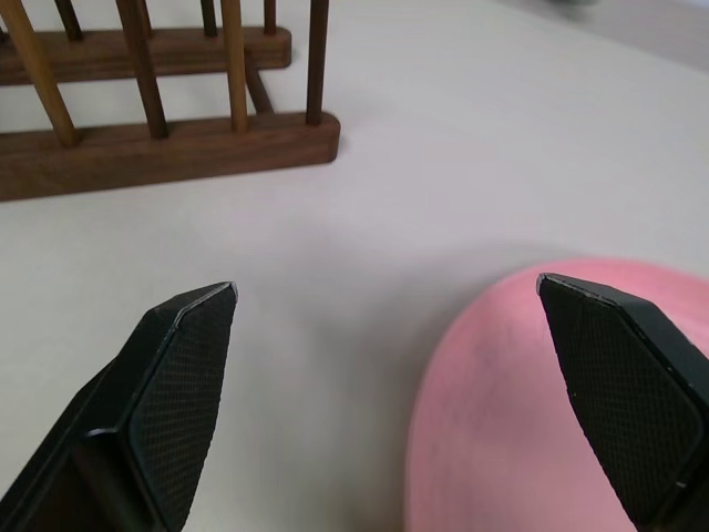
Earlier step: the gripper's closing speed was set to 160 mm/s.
**Judging from the image, how far is the surface at (234, 175) from the plate at (499, 410)? Use a full sentence.**
A string stretched from the surface at (234, 175) to the plate at (499, 410) would measure 158 mm.

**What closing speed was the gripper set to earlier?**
160 mm/s

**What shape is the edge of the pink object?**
Its edge is curved and rounded.

**Can you measure the surface at (73, 150) to the surface at (180, 310)? Use a full sentence.**
The distance from the surface at (73, 150) to the surface at (180, 310) is 158 mm.

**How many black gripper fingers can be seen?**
There are two black gripper fingers.

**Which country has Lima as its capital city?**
Peru

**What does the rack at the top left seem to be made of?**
Wood

